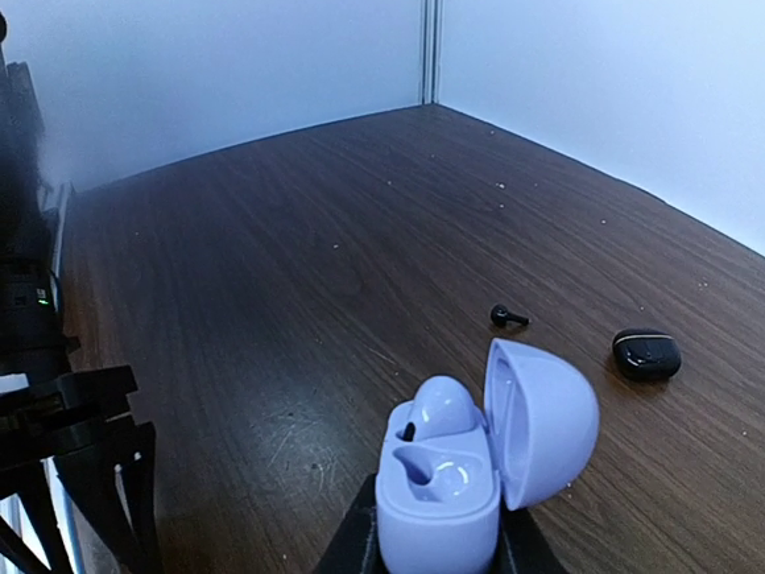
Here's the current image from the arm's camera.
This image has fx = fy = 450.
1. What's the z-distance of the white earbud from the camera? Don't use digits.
Nine centimetres
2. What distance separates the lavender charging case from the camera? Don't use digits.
Seven centimetres
